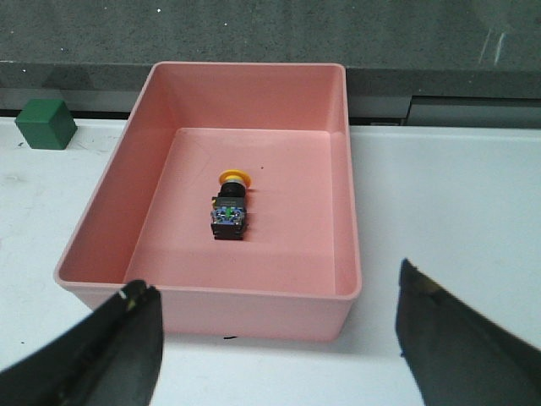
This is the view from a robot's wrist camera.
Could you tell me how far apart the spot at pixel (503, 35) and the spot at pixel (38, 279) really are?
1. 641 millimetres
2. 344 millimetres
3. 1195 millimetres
1
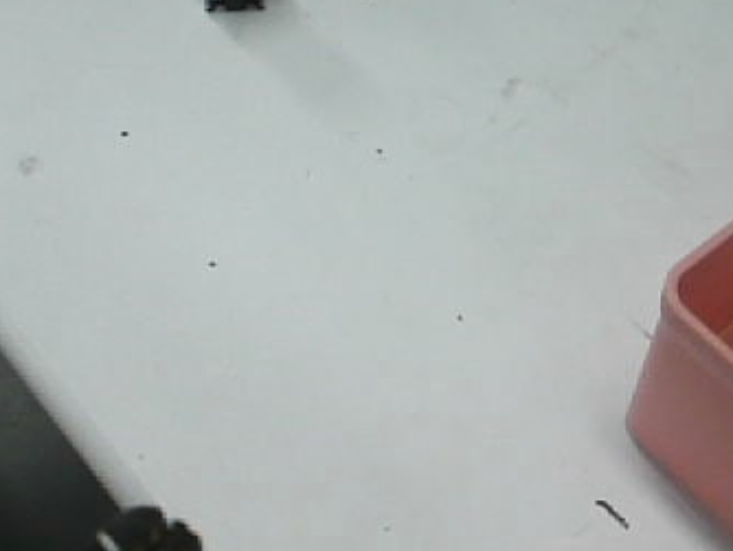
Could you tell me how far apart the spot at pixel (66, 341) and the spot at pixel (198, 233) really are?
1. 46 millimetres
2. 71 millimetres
2
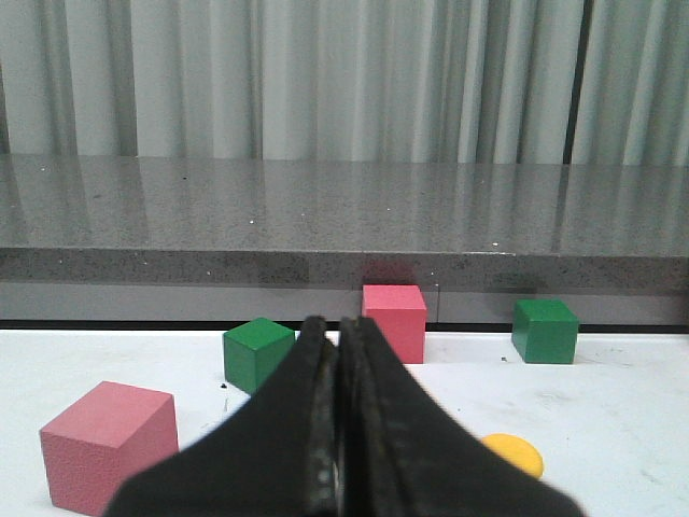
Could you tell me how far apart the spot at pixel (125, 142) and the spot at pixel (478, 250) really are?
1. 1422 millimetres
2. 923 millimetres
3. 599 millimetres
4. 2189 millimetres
2
